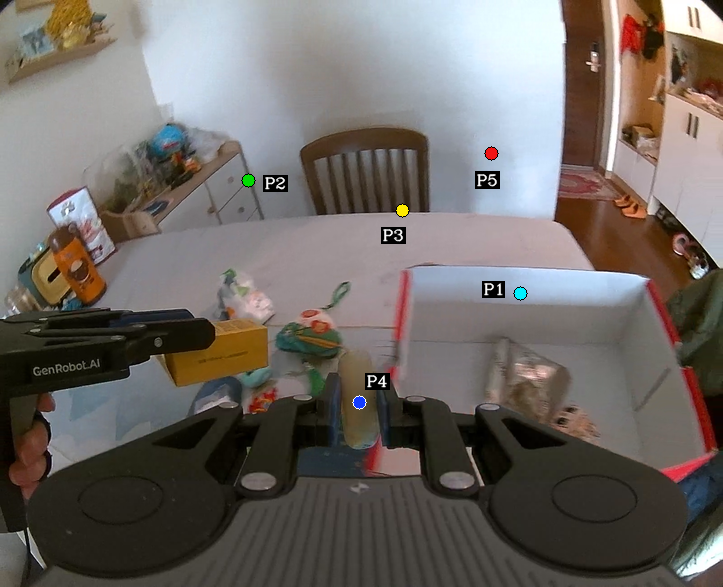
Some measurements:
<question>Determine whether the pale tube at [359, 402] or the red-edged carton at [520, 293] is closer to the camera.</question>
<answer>pale tube</answer>
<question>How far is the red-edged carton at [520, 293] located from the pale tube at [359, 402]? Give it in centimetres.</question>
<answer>26.6</answer>
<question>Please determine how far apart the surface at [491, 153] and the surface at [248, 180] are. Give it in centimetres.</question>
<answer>100.2</answer>
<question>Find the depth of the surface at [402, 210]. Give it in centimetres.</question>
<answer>124.6</answer>
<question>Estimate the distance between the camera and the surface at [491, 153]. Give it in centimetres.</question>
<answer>113.8</answer>
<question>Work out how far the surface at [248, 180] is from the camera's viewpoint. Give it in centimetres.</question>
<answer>133.6</answer>
